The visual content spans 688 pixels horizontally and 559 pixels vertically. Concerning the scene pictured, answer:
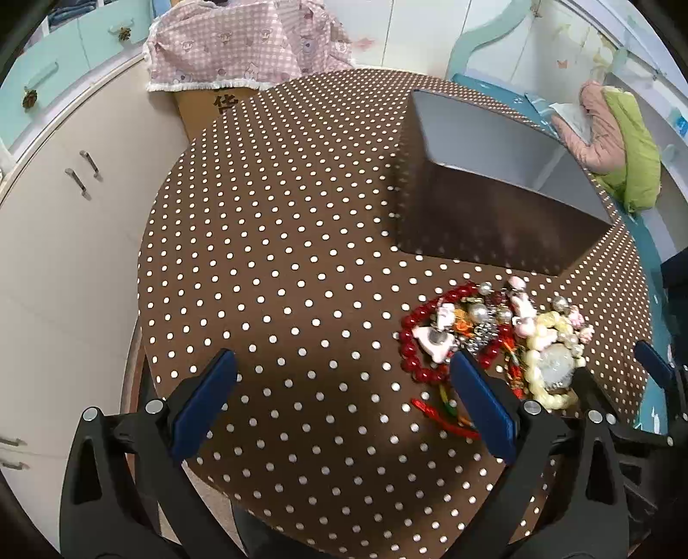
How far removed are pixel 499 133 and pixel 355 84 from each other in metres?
0.223

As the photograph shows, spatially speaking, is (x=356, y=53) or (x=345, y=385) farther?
(x=356, y=53)

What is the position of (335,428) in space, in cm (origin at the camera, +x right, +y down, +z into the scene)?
(-0.4, 7.1, 11.0)

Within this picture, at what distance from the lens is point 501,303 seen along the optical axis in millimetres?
138

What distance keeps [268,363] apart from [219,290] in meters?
0.052

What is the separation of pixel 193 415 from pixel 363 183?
176mm

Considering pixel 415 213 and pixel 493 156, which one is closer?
pixel 415 213

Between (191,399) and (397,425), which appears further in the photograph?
(397,425)

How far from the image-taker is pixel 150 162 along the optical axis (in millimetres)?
690

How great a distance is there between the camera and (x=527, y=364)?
0.395ft

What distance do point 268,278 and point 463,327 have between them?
0.110 meters

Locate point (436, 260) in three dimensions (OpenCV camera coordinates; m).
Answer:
(0.057, -0.010, 0.158)

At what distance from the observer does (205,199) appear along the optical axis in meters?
0.174

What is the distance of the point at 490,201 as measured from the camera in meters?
0.111

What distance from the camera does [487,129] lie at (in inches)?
6.12

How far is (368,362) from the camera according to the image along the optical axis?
0.127 meters

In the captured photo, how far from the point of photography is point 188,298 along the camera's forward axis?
13.6 centimetres
